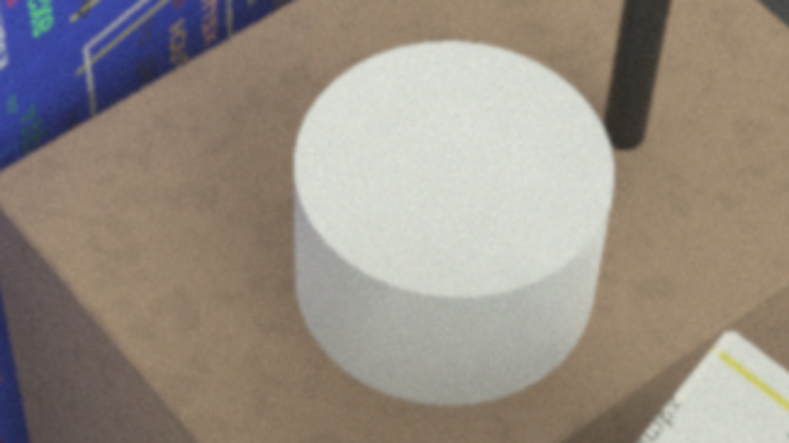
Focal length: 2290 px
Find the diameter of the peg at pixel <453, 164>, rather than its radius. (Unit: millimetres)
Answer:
Roughly 33 millimetres
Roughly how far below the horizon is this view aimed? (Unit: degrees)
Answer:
Roughly 55 degrees
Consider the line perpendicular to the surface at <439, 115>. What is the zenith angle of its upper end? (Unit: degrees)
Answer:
Roughly 0 degrees
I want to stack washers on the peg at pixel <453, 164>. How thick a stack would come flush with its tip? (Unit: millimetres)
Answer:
Roughly 21 millimetres
